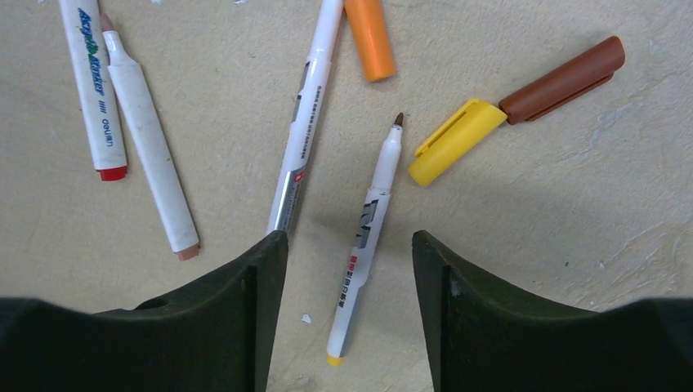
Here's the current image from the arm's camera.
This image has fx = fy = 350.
- Pretend the robot grabs the yellow cap at (477, 118) and brings it to the orange cap at (368, 44). Does the gripper carry it left or right in the frame?
= left
- Is the dark red-brown cap at (585, 73) over to the right of my hand?
= yep
- Image-space vertical direction needed to move the orange cap at (368, 44) onto the yellow cap at (477, 118): up or down?
= down
- After the gripper moves 7.5 cm in its pointing direction, are the fingertips beyond the point level with the dark red-brown cap at (585, 73)?
= yep
